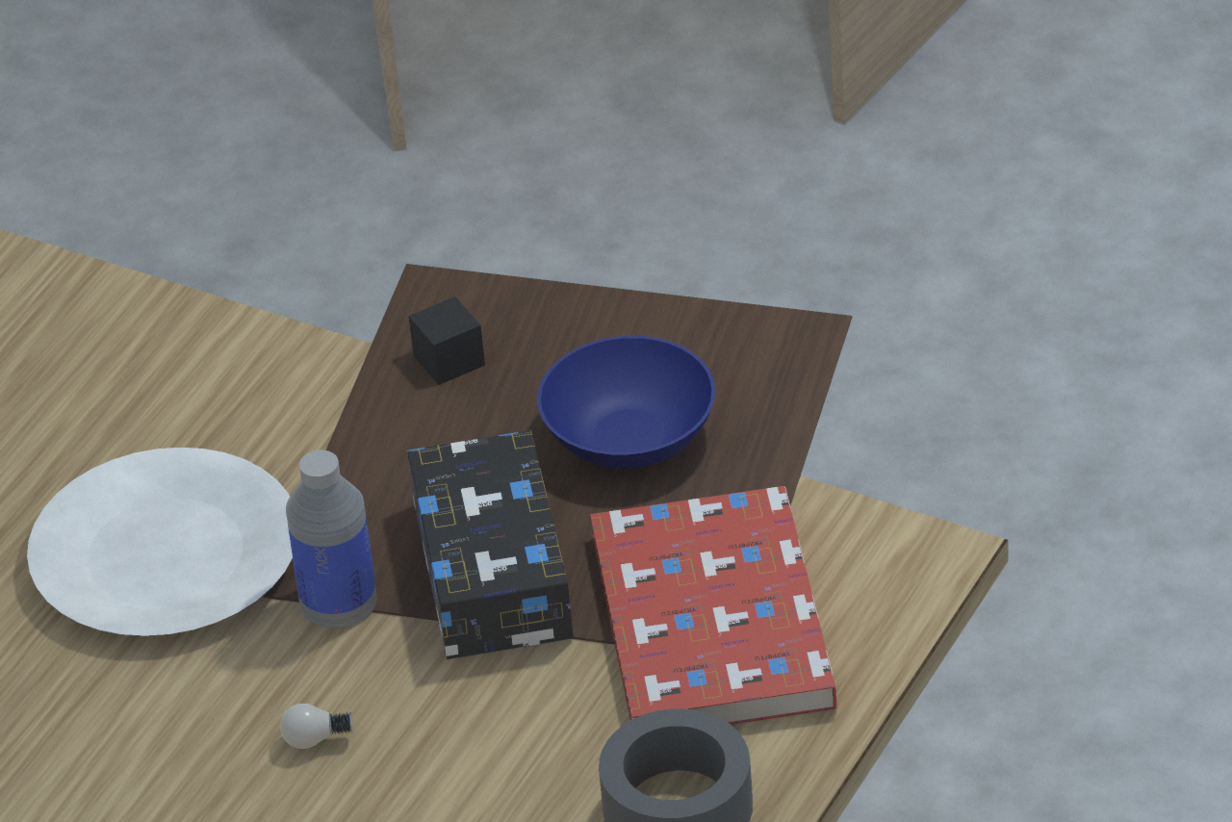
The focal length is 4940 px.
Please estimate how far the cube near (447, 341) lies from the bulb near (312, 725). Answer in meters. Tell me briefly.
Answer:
Looks like 0.43 m.
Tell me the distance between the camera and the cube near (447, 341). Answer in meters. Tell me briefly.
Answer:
Maybe 4.03 m.
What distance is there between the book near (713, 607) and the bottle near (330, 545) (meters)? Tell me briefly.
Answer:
Best guess: 0.30 m.
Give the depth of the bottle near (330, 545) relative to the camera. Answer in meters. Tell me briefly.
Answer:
Around 3.79 m.
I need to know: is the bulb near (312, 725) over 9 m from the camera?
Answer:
no
